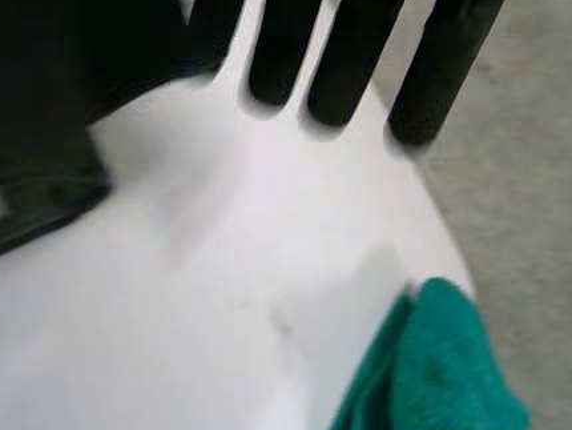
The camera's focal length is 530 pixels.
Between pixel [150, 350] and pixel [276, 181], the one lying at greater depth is pixel [276, 181].
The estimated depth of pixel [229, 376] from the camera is 22.4 centimetres.
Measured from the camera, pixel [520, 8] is 51.6 centimetres away.
